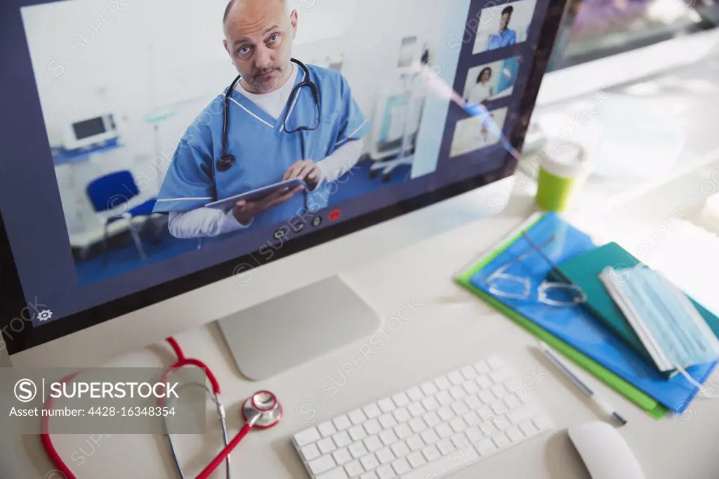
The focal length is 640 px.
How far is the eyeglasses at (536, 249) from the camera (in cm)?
83.5
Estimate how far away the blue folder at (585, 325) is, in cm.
79.6
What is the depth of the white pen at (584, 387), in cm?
72.6
